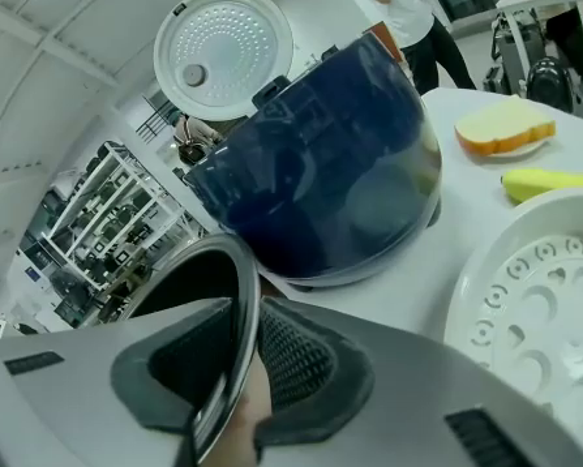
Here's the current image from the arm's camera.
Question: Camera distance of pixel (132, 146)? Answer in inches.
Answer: 84.0 inches.

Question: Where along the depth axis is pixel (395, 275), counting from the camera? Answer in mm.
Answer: 221 millimeters.

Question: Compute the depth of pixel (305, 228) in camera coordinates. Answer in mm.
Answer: 154 millimeters.

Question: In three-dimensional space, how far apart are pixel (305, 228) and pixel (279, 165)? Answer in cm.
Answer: 5.4 centimeters.

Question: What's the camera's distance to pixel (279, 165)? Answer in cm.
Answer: 12.5 centimeters.

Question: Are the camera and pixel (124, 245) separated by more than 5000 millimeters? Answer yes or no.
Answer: No.

